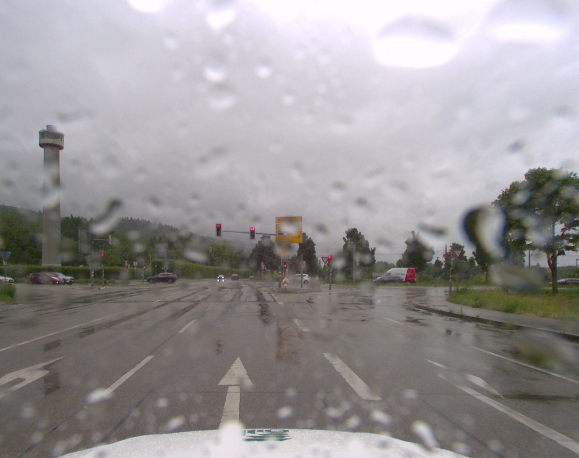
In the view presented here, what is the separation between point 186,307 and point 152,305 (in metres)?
1.61

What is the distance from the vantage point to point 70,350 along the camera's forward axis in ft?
25.2

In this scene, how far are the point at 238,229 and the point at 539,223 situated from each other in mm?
24599

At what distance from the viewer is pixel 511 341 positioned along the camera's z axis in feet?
33.1

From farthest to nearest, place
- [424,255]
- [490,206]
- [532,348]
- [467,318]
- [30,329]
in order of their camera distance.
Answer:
[424,255], [490,206], [467,318], [30,329], [532,348]

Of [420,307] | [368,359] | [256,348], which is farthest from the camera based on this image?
[420,307]

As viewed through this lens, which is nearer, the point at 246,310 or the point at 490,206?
the point at 246,310

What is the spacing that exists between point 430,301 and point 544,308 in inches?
279

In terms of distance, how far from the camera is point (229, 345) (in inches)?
330

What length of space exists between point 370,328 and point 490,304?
9728mm

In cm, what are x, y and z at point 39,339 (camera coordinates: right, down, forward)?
(-590, 255, 888)

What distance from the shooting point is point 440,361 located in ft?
24.3

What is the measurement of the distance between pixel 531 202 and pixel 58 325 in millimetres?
31799

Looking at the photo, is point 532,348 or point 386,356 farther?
point 532,348

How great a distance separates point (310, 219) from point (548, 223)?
19361mm

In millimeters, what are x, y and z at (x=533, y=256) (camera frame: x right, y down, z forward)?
(45146, 5502, 81489)

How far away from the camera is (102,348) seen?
309 inches

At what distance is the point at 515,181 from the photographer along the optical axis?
34.2 meters

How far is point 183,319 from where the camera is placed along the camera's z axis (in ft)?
43.1

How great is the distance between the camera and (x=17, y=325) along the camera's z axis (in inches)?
441

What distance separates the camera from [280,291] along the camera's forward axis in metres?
32.6

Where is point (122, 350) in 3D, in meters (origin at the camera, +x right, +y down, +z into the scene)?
(-3.33, 2.38, 7.60)

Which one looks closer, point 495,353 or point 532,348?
point 495,353
